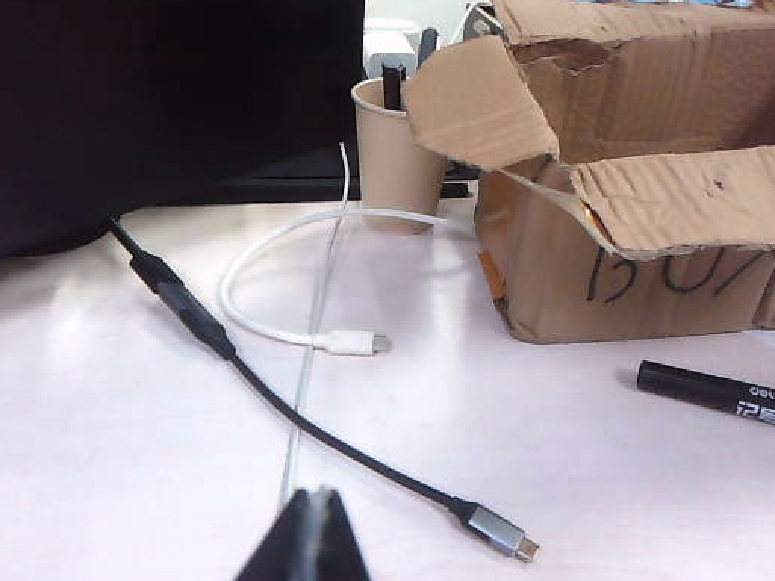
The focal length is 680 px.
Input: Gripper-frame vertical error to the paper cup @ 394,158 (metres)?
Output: 0.092 m down.
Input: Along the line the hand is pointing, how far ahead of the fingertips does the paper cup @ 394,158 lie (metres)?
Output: 0.351 m.
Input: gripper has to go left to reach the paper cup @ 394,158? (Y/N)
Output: N.
